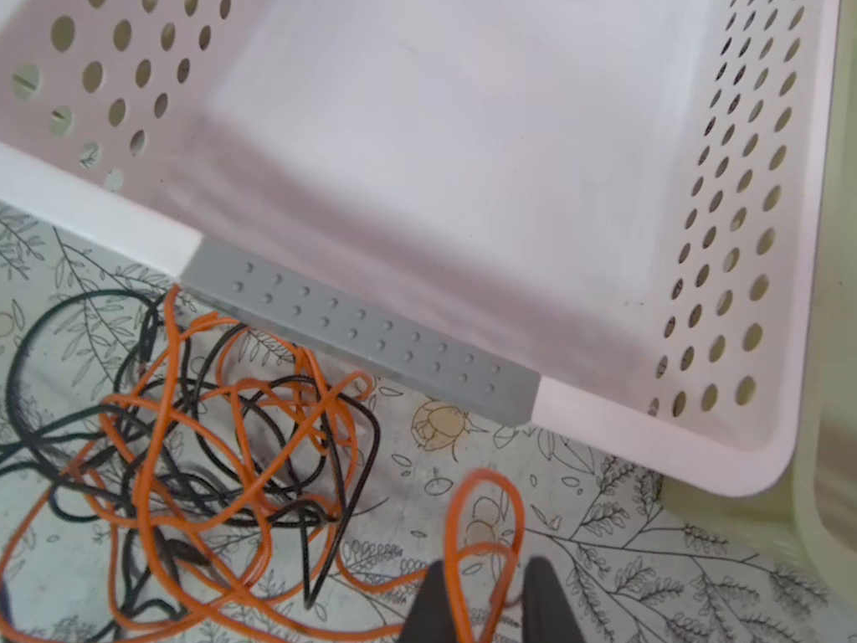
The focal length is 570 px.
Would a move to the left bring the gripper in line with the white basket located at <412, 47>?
Yes
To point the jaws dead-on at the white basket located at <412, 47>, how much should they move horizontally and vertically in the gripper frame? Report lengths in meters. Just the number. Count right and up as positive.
-0.030, 0.059
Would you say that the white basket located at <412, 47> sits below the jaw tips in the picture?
No
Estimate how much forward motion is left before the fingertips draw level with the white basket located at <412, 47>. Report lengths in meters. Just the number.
0.200
